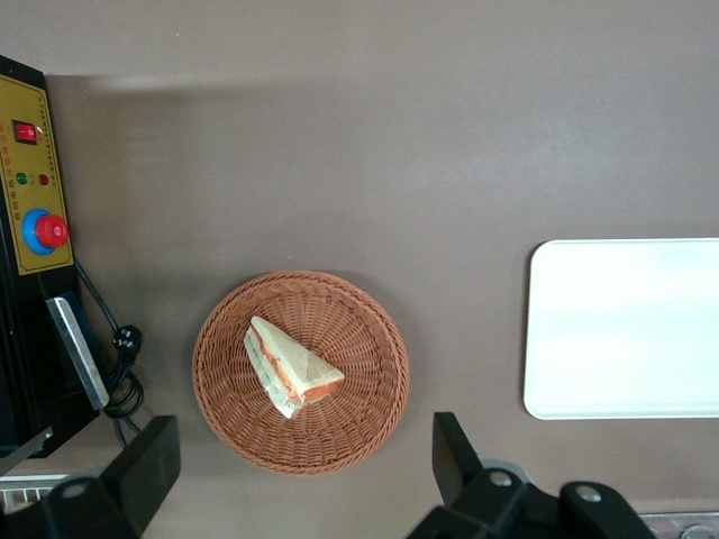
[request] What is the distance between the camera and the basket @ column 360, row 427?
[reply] 62.8 centimetres
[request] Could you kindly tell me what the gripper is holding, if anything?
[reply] Nothing; it appears empty.
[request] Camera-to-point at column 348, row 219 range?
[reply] 60.5 centimetres
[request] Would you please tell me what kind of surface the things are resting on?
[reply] They are resting on a plain, smooth, greyish surface.
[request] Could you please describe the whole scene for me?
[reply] A round woven basket holding a triangular wrapped sandwich sits in the middle of a plain surface, with a white rounded rectangular board or tray to the right. On the left is a black device with a yellow panel, a red push button and a coiled black cable. Dark gripper parts show along the bottom edge.
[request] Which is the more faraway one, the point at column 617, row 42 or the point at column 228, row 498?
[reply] the point at column 228, row 498
